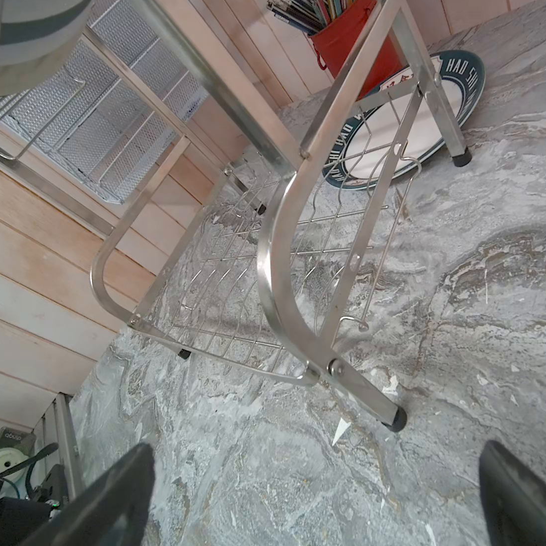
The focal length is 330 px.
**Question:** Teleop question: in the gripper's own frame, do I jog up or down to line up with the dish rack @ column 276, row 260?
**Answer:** up

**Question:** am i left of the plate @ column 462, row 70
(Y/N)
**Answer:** Y

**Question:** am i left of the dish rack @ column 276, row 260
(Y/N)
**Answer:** N

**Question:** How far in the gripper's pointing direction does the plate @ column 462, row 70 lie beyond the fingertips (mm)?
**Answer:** 352 mm

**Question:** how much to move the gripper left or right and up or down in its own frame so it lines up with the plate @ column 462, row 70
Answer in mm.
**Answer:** 166 mm to the right, then 107 mm up

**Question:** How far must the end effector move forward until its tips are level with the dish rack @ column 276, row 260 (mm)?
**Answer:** 74 mm

